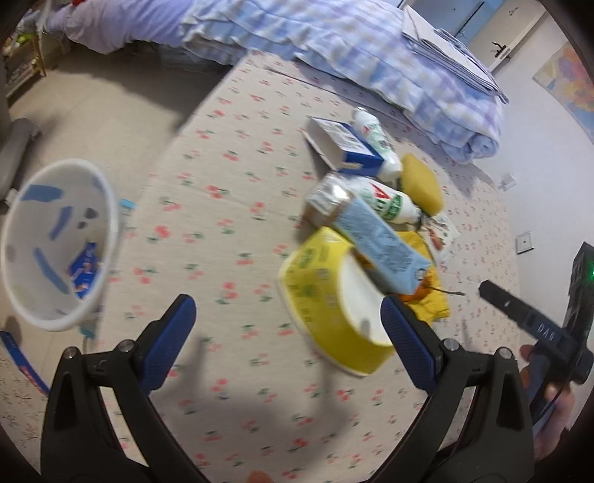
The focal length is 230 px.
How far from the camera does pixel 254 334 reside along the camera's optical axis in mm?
166

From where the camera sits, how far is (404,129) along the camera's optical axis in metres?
0.354

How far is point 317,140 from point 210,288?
186mm

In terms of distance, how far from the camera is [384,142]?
0.837 ft

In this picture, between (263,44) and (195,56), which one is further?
(195,56)

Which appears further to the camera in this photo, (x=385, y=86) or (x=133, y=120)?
(x=133, y=120)

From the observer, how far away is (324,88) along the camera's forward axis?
31.7cm

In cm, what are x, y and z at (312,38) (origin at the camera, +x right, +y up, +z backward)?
(3.9, 31.2, -26.5)

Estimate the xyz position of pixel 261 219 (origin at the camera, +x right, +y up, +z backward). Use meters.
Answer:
(-0.024, 0.013, -0.204)

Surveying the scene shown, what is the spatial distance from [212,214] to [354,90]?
12.77 inches

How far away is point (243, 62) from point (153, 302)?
359mm

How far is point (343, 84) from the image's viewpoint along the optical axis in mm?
325

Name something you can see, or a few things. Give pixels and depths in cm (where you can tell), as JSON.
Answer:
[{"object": "yellow paper bowl", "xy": [330, 297], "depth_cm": 13.8}, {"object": "light blue carton", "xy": [378, 242], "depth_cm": 16.6}, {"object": "dark blue box", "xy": [349, 145], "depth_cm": 20.9}, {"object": "white bin", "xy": [55, 245]}, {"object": "floor", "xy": [92, 108]}]

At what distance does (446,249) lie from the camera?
0.236 metres

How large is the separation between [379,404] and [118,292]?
26.2 cm

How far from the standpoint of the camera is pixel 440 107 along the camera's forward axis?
0.919 feet

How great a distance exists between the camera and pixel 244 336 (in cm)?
16.3

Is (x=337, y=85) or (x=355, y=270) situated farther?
(x=337, y=85)
